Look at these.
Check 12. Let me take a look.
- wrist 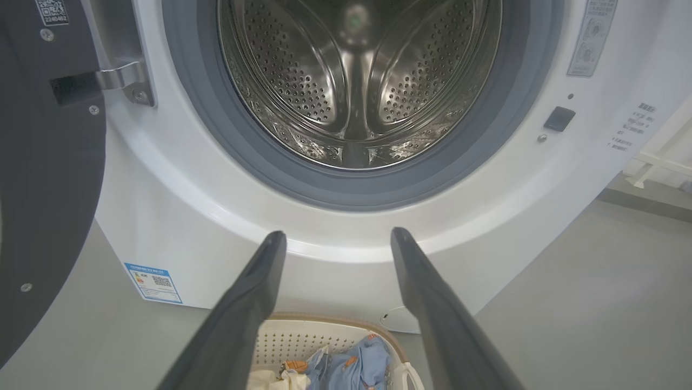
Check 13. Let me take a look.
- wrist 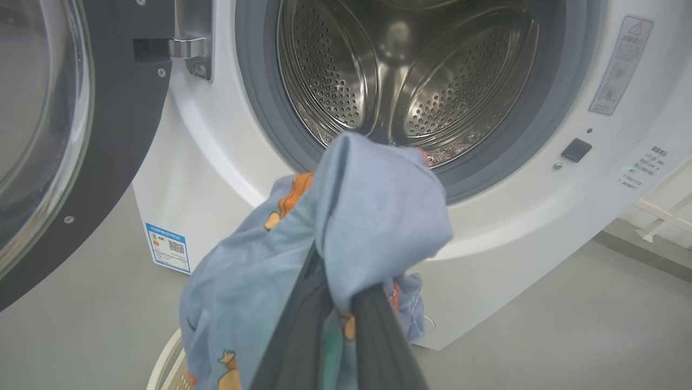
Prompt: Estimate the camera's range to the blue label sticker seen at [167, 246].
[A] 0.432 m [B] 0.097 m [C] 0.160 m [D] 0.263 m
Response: A

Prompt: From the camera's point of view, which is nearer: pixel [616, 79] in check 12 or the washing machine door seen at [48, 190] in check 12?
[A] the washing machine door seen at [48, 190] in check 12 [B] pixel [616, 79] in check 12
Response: A

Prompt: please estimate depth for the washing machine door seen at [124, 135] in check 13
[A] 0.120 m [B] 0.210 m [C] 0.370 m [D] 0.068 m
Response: B

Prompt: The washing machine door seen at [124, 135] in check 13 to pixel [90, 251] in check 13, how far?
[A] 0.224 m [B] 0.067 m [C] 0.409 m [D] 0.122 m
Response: C

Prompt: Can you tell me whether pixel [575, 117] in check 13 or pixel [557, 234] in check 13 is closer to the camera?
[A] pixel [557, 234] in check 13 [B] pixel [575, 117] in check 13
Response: B

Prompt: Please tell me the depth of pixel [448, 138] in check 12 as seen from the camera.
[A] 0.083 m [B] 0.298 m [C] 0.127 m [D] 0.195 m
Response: B

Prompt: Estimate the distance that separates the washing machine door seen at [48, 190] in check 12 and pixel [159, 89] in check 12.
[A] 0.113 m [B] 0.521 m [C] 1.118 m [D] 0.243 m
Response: A

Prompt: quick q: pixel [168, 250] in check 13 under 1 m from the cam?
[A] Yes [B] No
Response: A

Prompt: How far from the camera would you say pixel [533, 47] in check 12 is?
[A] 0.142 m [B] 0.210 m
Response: B

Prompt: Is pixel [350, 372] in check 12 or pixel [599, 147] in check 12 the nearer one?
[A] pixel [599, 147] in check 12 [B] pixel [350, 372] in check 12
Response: A

